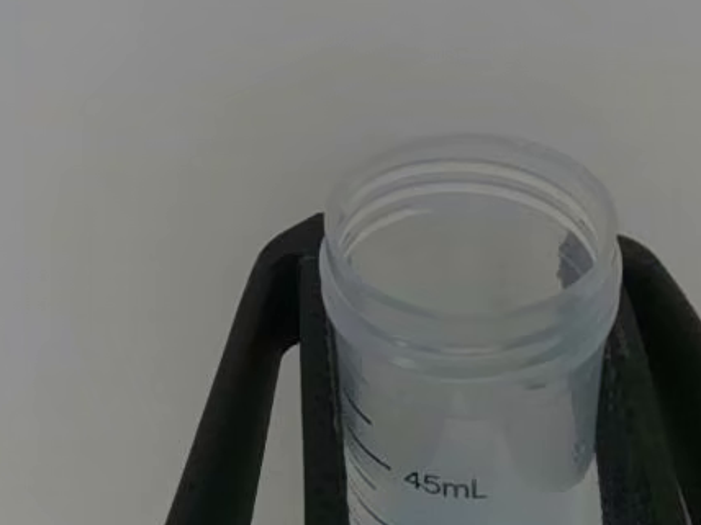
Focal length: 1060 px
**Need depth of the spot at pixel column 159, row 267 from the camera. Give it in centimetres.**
about 24.6 cm

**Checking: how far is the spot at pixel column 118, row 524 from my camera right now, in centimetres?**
about 27.4 cm

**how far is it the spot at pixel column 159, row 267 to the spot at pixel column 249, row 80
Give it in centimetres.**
about 4.8 cm

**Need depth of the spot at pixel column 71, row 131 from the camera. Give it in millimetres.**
about 222 mm

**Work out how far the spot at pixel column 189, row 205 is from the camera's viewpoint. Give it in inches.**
about 9.6 in

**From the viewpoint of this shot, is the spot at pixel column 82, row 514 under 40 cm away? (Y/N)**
Y

